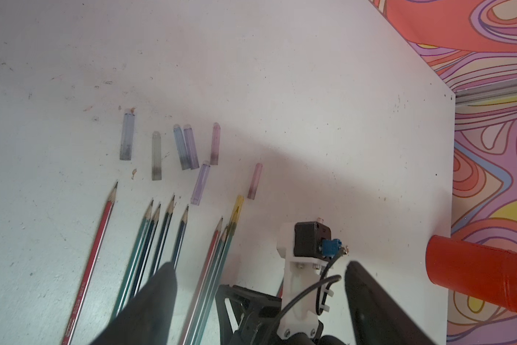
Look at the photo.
the bare red pencil at pixel <111, 197> offset from gripper (L/R) ... 5.9 in left
the bare red pencil at pixel <111, 197> depth along approach from the gripper tips ... 5.3 in
